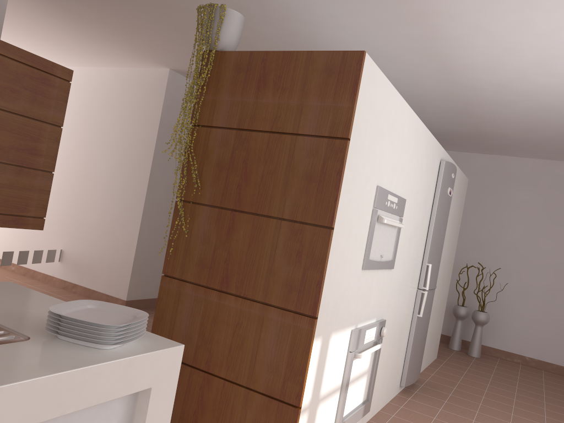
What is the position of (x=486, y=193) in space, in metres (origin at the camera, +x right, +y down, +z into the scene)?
(2.63, -0.23, 6.27)

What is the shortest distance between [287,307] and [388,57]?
2.19 metres

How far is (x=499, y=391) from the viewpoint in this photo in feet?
14.7

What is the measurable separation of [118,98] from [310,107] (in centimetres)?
364

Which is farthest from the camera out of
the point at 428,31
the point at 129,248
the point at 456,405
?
the point at 129,248

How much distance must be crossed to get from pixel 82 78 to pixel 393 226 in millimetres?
4259

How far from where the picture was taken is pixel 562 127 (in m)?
4.51

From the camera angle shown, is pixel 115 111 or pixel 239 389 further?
pixel 115 111

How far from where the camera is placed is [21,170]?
3369 millimetres

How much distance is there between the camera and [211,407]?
2.34 metres

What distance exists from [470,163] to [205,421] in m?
5.21

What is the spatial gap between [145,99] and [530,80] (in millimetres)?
3587

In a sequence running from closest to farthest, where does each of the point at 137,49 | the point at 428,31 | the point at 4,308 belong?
1. the point at 4,308
2. the point at 428,31
3. the point at 137,49

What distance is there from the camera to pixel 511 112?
4.32m

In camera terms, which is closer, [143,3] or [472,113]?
[143,3]

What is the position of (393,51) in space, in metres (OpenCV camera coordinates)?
(0.78, -1.12, 3.43)

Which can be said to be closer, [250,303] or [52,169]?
[250,303]

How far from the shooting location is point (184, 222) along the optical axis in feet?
8.29

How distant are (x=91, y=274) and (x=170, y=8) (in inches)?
119

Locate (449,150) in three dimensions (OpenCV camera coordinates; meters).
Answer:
(2.24, -0.81, 6.52)

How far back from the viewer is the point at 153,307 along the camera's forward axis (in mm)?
5295

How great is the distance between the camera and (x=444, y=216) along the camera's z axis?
4085 millimetres

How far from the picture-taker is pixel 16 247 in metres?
5.83
